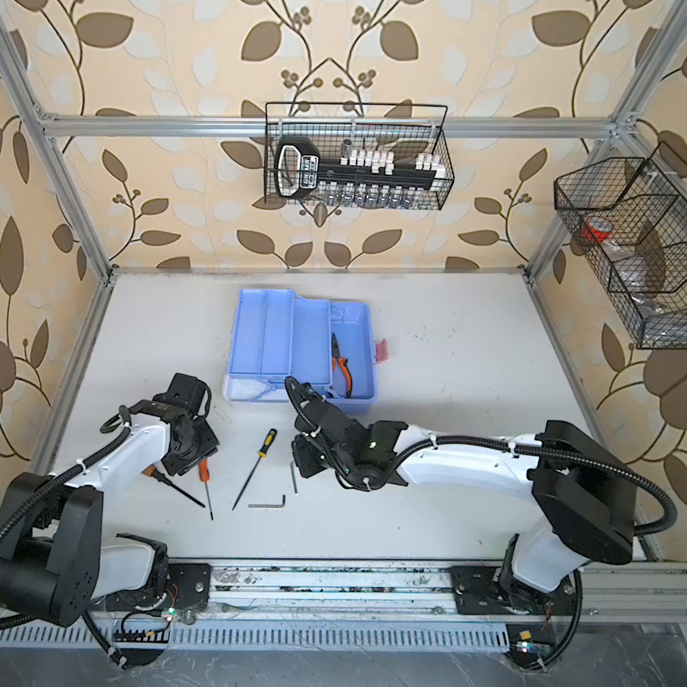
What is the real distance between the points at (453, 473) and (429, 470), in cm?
3.2
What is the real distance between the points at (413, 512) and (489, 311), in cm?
56.3
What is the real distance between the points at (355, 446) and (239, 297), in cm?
47.6
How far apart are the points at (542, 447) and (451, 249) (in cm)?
81.3
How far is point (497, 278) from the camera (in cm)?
122.0
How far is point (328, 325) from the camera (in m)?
0.990
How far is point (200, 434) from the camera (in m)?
0.817
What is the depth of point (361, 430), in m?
0.662
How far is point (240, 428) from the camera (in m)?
0.970
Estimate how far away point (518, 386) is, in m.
1.007
